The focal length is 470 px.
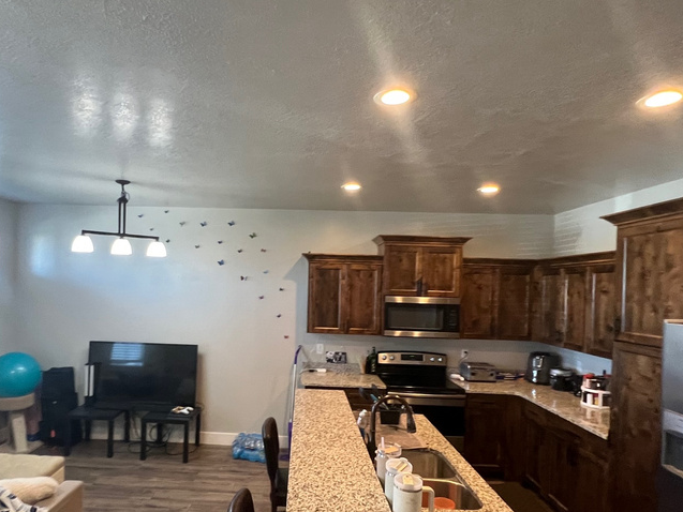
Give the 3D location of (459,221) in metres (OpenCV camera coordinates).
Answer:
(1.26, -0.36, 5.48)

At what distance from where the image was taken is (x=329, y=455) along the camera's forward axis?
2.21 meters

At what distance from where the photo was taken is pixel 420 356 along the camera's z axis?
16.2 ft

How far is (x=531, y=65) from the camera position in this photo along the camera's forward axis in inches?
73.2

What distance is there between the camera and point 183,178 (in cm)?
375

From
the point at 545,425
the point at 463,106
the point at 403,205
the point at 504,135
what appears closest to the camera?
the point at 463,106

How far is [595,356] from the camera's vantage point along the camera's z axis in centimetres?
417

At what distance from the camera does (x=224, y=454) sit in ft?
15.9

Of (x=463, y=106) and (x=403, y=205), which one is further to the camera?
(x=403, y=205)

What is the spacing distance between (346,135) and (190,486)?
3.35 m

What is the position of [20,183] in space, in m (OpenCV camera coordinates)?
(-2.92, -0.66, 3.98)

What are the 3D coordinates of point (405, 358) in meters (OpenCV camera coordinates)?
(0.63, 1.08, 4.92)

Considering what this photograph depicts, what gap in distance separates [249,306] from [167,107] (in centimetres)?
331

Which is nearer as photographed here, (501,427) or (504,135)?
(504,135)

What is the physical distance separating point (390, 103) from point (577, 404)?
3.28 metres

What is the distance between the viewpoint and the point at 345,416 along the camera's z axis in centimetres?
294

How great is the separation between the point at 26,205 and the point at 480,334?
5.31 meters

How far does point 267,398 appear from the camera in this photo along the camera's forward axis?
519 cm

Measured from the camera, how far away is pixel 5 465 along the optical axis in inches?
121

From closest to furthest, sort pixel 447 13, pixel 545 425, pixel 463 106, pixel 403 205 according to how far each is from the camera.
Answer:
pixel 447 13, pixel 463 106, pixel 545 425, pixel 403 205

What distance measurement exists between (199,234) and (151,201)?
636mm

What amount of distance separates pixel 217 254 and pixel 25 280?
2.29 m

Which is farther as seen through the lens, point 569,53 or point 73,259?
point 73,259
